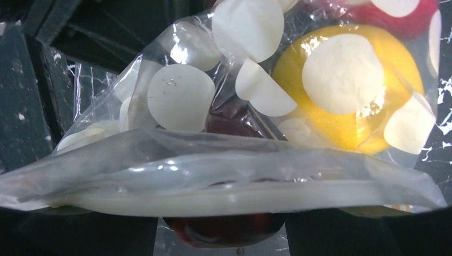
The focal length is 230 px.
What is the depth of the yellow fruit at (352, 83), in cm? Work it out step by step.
True size ≈ 5.6 cm
Edges: (293, 44), (394, 111)
Size in pixels = √((394 − 293)² + (111 − 44)²) = 121 px
Depth = focal length × true size ÷ size in pixels = 230 × 5.6 ÷ 121 = 10.6 cm
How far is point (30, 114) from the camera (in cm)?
19.8
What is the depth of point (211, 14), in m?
0.092
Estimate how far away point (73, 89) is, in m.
0.189
